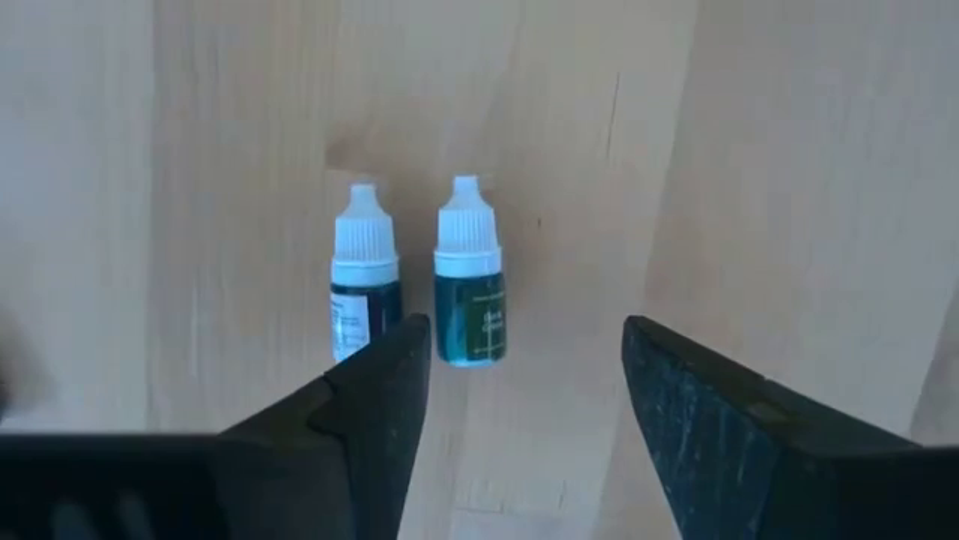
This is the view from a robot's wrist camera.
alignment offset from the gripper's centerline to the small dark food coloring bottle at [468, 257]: left: 0.013 meters, up: 0.015 meters
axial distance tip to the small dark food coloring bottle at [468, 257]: 0.021 meters
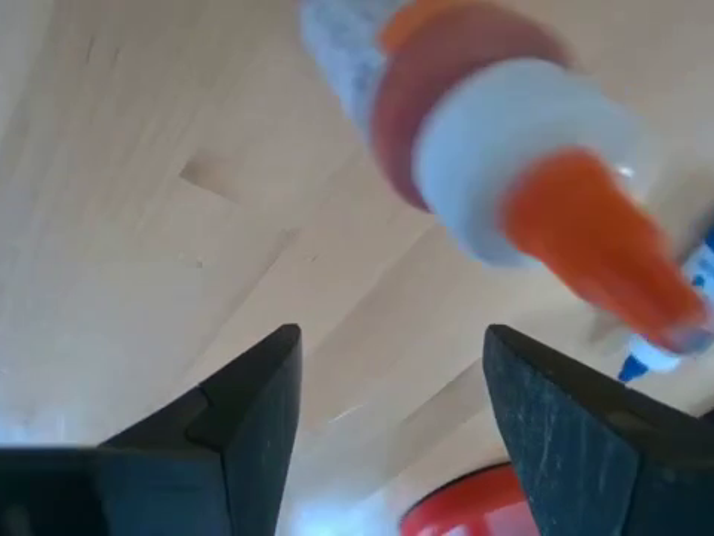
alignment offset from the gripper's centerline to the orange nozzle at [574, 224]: right: 0.018 meters, up: 0.040 meters
